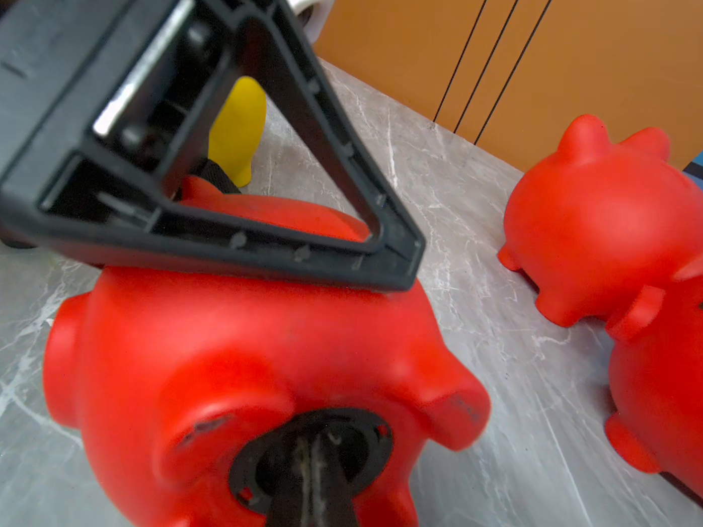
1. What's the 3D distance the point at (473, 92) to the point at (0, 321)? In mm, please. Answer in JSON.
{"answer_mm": 543}
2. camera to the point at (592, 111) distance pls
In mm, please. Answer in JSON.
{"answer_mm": 421}
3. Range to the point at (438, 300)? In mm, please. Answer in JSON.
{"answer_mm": 244}
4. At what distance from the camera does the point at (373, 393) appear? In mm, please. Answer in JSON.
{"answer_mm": 80}
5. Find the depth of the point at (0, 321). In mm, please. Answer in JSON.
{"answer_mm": 142}
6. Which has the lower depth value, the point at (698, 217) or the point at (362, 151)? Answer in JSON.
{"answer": "point at (362, 151)"}
